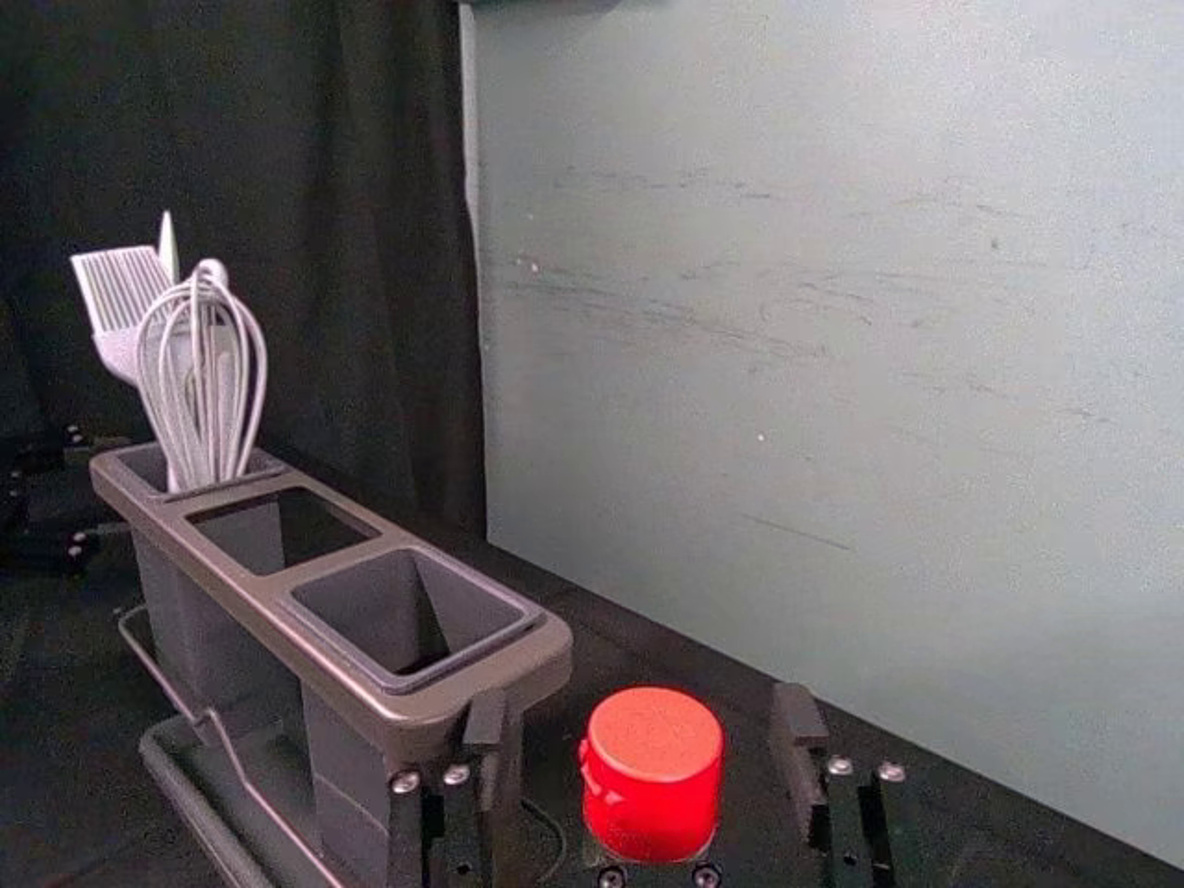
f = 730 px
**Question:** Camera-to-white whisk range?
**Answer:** Roughly 26.3 centimetres.

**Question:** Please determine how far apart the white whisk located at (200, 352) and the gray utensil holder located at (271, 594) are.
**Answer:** Roughly 10.5 centimetres.

